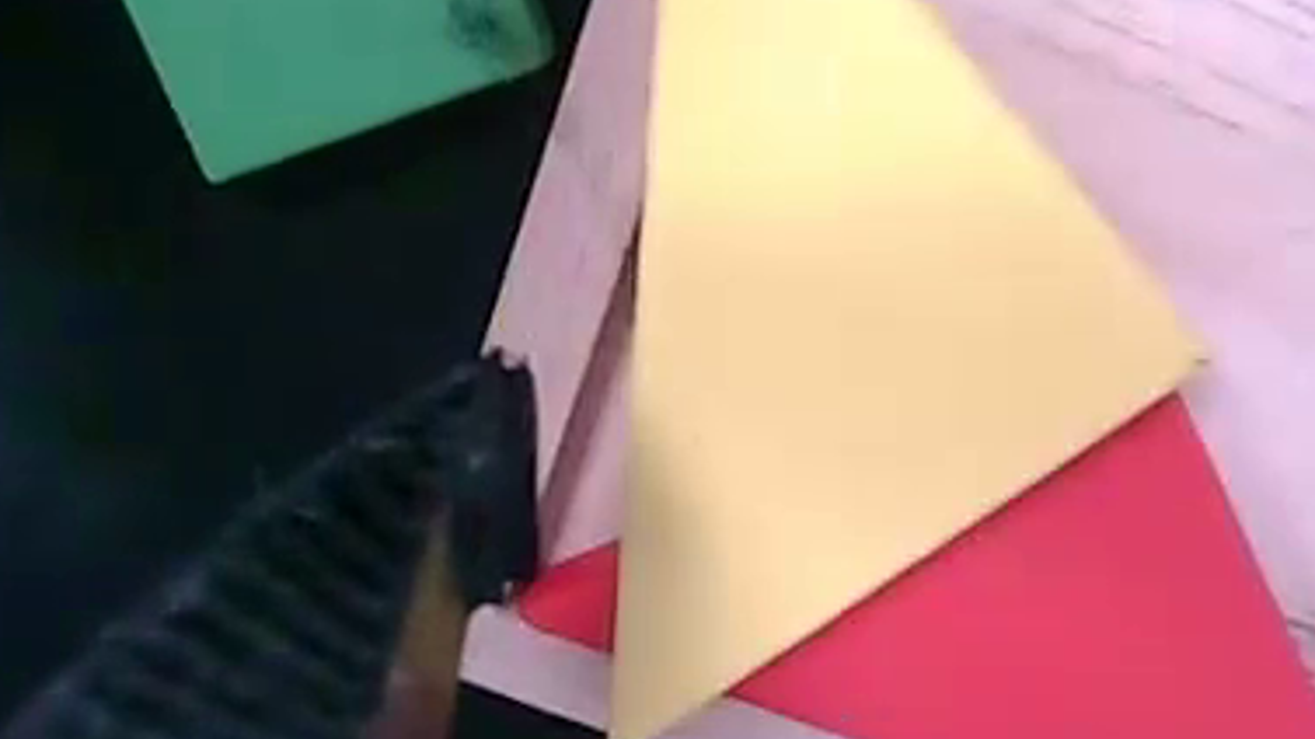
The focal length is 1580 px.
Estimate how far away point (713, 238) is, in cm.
14.5
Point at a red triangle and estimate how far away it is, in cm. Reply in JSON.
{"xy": [1086, 657], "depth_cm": 15.4}
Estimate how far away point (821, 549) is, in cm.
15.1
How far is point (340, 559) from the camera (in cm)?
10.1
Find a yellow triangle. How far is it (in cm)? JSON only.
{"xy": [894, 322], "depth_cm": 14.5}
